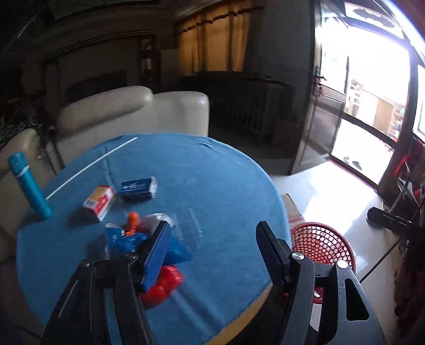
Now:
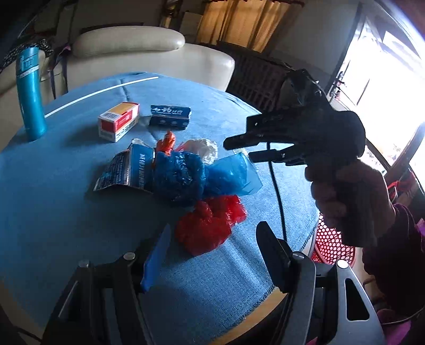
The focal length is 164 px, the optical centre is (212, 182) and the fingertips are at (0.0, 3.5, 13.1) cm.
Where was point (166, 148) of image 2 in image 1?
[130, 227]
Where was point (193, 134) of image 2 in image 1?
[158, 202]
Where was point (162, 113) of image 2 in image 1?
[129, 191]
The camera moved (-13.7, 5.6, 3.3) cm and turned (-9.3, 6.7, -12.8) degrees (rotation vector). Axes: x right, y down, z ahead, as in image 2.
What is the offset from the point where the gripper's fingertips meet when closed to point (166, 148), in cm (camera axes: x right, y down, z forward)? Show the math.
Same point in image 1: (130, 227)
Lens distortion: too large to triangulate
Depth by eye ~ 24.3 cm
Right of the camera ~ -7.1 cm
Down from the camera ~ -5.2 cm
From the fingertips = (right, down, depth) - fingertips = (-7.1, -5.2, 24.3) - (0.0, 3.5, 13.1) = (-7.1, -8.7, 11.2) cm
Between the fingers? no
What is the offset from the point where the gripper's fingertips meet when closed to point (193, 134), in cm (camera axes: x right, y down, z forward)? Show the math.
Same point in image 1: (158, 202)
Lens distortion: small
With the camera's turn undone = (158, 202) rotated by (9.3, -6.7, 12.8) degrees = (136, 161)
Parallax in x = 136 - 193 = -57 px
Pixels from centre = 136 - 212 = -76 px
Depth = (focal length * move right - pixels from centre * move ahead) / parallax = (164 * (-13.7) - (-76) * 3.3) / (-57) = (-2246.8 - (-250.8)) / (-57) = -1996 / (-57) = 35.0 cm
Right of the camera ~ -4.1 cm
Down from the camera ~ -10.6 cm
From the fingertips = (right, down, depth) - fingertips = (-4.1, -10.6, 35.0) - (0.0, 3.5, 13.1) = (-4.1, -14.1, 21.9) cm
Between the fingers? no
